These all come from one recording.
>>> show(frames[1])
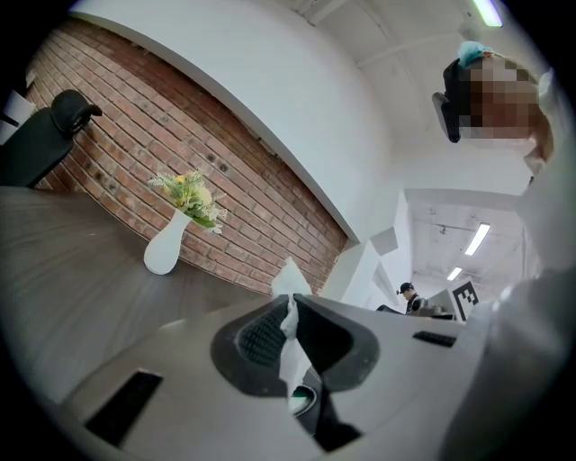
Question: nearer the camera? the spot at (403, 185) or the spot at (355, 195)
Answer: spot at (355, 195)

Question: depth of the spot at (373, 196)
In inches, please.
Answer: 43.0

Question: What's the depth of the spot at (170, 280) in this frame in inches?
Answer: 12.7

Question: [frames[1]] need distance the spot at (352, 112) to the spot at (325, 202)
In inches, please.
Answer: 31.6

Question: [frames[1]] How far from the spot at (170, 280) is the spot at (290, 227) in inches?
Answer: 24.4

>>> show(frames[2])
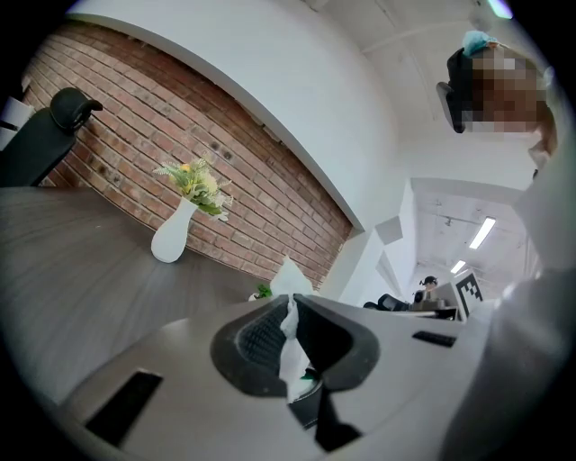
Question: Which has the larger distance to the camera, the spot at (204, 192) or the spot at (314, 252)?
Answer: spot at (314, 252)

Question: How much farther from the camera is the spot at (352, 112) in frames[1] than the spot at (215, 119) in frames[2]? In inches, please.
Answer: 13.9

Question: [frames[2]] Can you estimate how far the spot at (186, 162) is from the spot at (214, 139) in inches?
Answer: 6.2

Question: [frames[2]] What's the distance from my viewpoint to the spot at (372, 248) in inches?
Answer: 41.2

